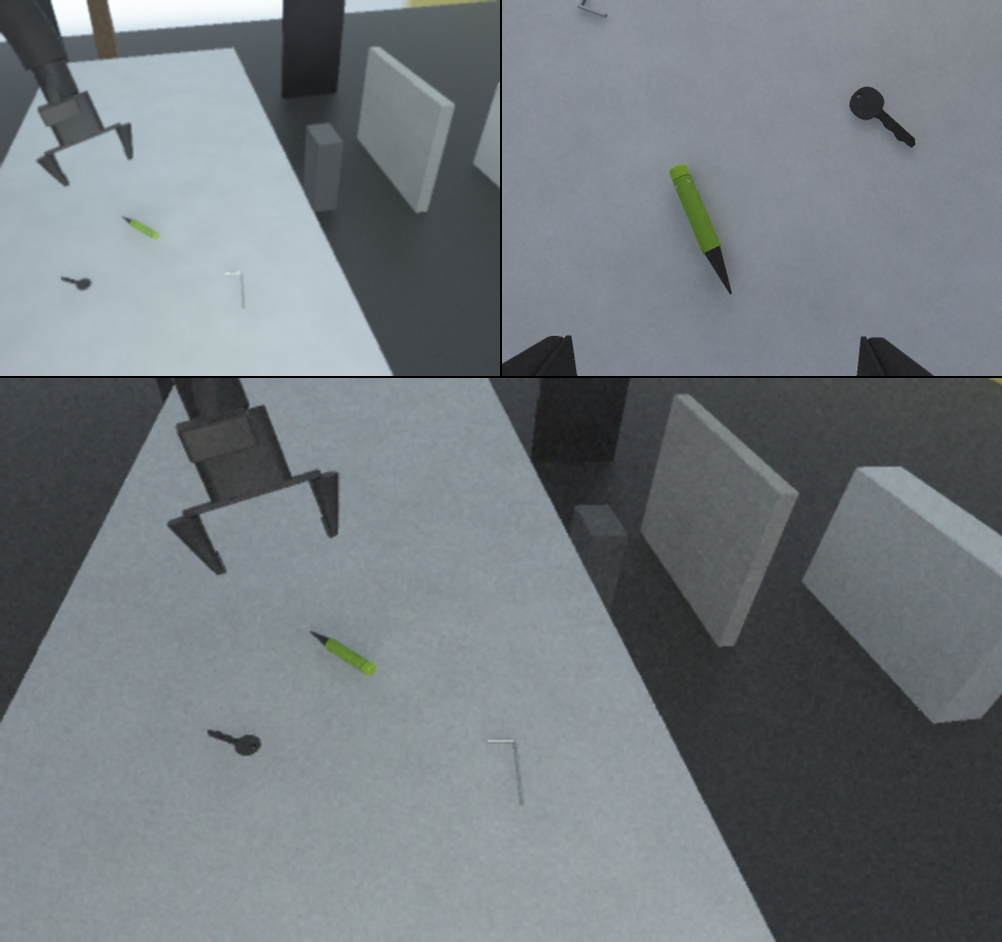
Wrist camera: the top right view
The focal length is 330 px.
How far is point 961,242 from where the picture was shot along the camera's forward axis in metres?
0.20

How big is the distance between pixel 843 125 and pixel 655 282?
0.522ft

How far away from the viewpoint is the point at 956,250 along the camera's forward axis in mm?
195

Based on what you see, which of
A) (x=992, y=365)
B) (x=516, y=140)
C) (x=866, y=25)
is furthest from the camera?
(x=516, y=140)

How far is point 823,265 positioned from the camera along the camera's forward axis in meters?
0.20

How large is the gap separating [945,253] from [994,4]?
161 mm

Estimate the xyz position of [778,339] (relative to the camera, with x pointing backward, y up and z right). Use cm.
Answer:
(-20.2, -9.1, 1.6)

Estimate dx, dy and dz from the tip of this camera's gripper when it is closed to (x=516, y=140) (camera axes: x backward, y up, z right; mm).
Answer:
(-138, 91, -163)

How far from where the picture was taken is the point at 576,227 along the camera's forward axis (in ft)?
0.76

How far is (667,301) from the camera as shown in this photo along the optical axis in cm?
21.5

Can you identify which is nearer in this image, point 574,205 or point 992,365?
point 992,365

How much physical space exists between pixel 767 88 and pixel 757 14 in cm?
5.5

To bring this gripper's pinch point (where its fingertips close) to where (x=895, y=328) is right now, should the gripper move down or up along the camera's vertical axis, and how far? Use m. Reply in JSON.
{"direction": "down", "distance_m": 0.025}

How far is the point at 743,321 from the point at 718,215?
0.07 metres

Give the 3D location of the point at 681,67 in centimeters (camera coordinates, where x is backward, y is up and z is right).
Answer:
(-23.7, 8.6, -5.0)

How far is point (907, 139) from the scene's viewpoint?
205 mm

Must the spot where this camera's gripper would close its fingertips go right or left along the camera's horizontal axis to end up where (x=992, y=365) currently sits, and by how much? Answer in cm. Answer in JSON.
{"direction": "right", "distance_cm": 14.4}

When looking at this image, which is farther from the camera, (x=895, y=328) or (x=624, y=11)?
(x=624, y=11)

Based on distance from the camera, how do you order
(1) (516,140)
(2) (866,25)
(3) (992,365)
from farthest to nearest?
(1) (516,140) → (2) (866,25) → (3) (992,365)

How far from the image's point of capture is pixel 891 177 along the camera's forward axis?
20.6 centimetres

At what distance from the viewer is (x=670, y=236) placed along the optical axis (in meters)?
0.22

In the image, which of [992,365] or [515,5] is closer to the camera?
[992,365]

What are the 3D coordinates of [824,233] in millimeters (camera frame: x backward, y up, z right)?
(-207, -28, 45)

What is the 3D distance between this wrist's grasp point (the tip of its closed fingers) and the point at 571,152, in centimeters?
19.4

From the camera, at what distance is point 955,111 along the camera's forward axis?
206 mm

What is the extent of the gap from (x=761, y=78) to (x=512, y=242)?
0.21m

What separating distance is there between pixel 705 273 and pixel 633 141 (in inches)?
4.10
